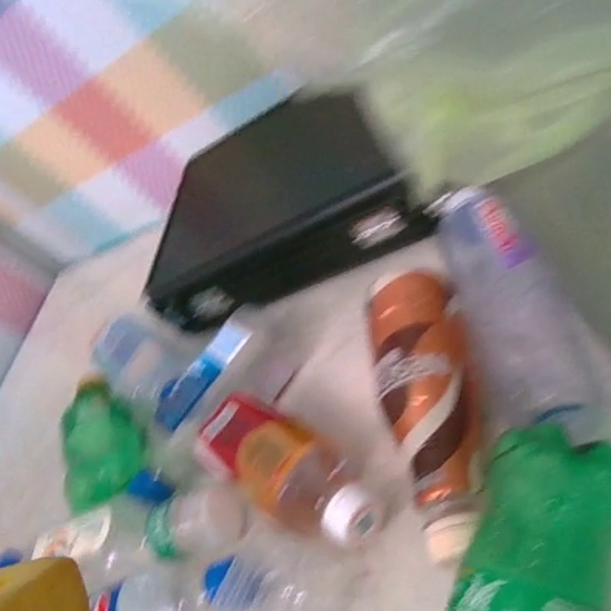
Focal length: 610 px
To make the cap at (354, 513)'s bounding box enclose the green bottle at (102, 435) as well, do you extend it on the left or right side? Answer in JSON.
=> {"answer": "left"}
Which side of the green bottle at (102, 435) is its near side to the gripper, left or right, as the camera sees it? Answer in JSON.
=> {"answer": "right"}
